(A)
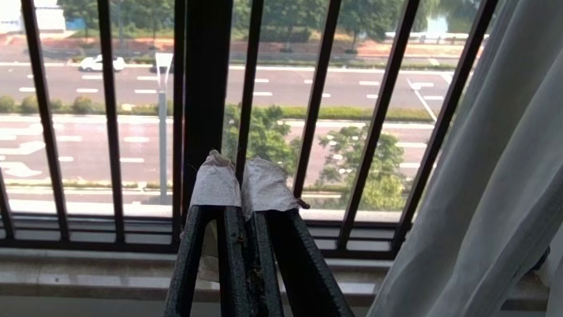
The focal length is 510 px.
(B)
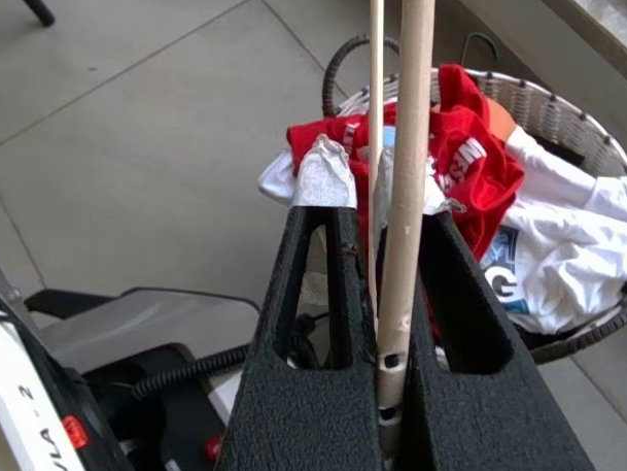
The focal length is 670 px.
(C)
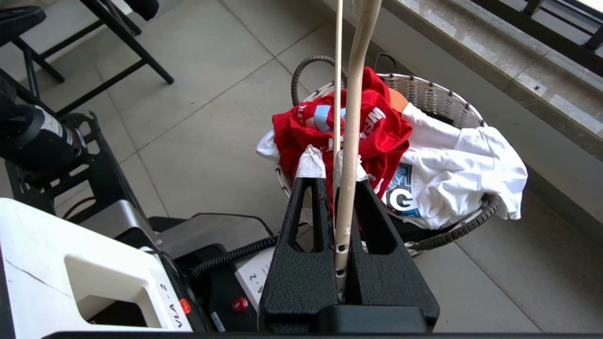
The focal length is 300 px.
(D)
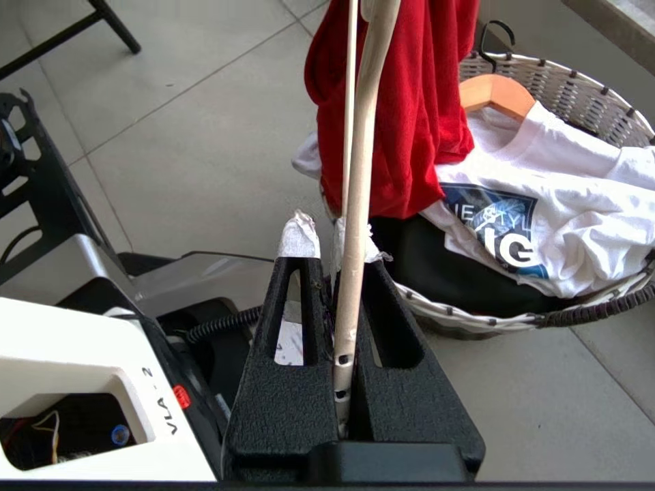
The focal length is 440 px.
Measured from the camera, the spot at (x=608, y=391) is 29.2 inches away.
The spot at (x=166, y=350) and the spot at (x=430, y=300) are 11.2 inches apart.
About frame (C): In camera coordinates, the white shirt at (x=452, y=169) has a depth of 18.8 inches.
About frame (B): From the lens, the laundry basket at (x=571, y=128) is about 29.8 inches away.
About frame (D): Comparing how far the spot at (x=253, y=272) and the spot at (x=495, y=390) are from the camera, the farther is the spot at (x=495, y=390).
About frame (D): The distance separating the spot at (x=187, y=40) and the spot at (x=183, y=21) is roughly 2.6 inches.
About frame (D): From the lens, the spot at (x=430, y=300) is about 19.8 inches away.
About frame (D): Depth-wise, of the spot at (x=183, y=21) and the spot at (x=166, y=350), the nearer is the spot at (x=166, y=350).
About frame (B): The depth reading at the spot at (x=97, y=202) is 44.1 inches.
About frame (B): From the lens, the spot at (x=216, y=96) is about 46.3 inches away.
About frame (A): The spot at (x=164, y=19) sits 34.6 inches from the camera.
